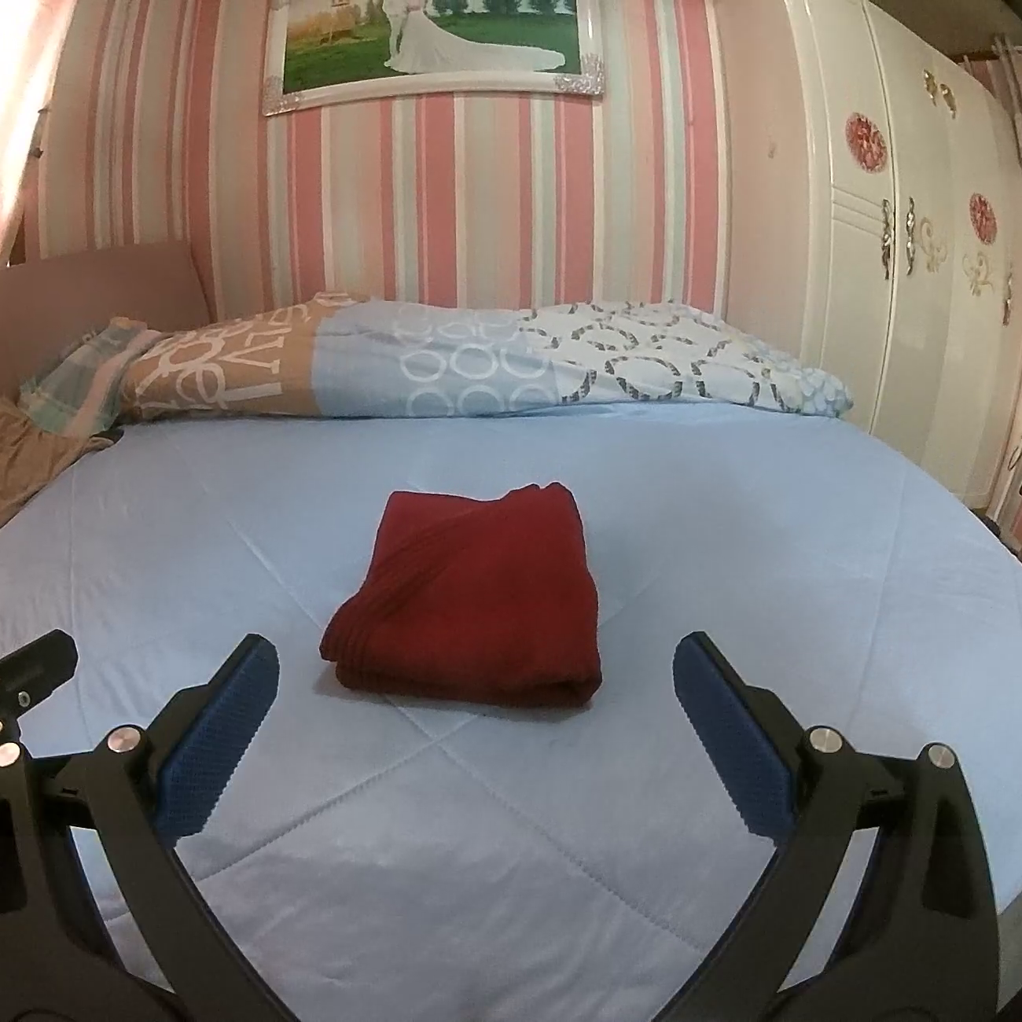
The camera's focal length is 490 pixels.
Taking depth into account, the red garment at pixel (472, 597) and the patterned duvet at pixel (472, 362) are 66 cm apart.
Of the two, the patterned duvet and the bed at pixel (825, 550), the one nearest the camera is the bed.
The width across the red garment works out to 21 cm.
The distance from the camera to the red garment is 38 cm.
